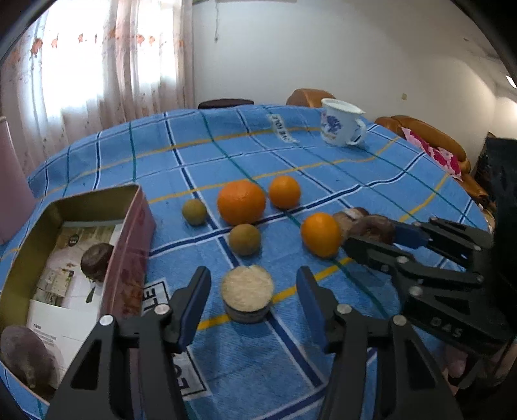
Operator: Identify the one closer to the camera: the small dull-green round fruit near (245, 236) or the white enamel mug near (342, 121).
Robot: The small dull-green round fruit.
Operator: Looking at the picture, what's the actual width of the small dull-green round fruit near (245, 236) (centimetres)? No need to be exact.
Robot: Roughly 3 centimetres.
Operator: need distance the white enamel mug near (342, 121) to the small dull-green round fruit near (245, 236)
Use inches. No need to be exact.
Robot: Roughly 14 inches.
